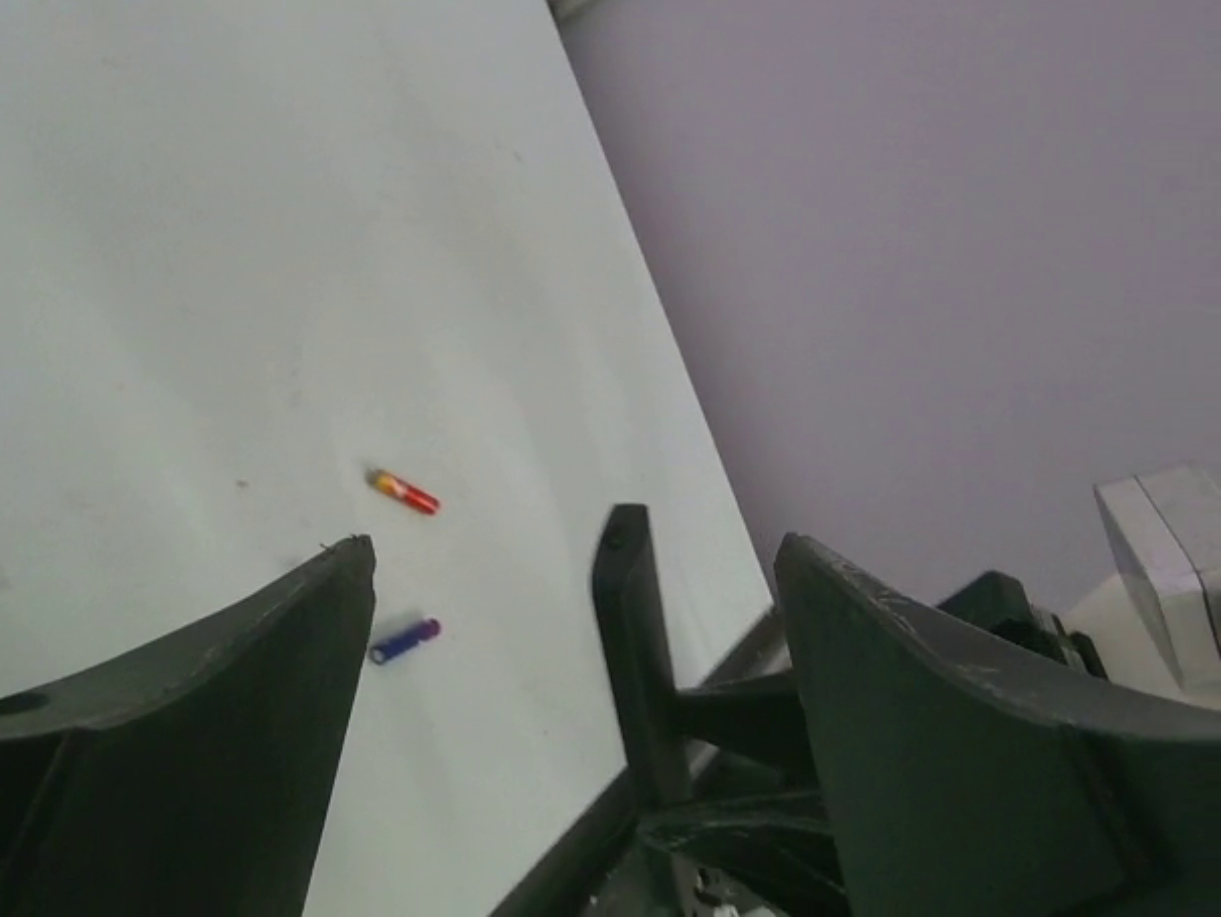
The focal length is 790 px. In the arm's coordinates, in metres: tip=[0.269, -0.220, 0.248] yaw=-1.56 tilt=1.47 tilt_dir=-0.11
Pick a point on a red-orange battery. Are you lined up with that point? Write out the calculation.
Red-orange battery: at (385, 482)
Spot straight below the gripper: (54, 705)
Gap right in the picture ≈ 0.122 m
Gap up in the picture ≈ 0.138 m
Picture right, in the arm's axes = (cos(yaw), sin(yaw)) = (cos(-1.56), sin(-1.56)) = (0.011, -1.000)
Picture up, in the arm's axes = (-sin(yaw), cos(yaw)) = (1.000, 0.011)
Move = gap right × picture right + gap up × picture up = 0.122 × (0.011, -1.000) + 0.138 × (1.000, 0.011) = (0.139, -0.120) m
Goal = tip + move = (0.269, -0.220) + (0.139, -0.120) = (0.408, -0.340) m
Distance to move = √(0.139² + (-0.120)²) = 0.184 m
Lined up (within 0.02 m)? 0.184 ≥ 0.02, so no
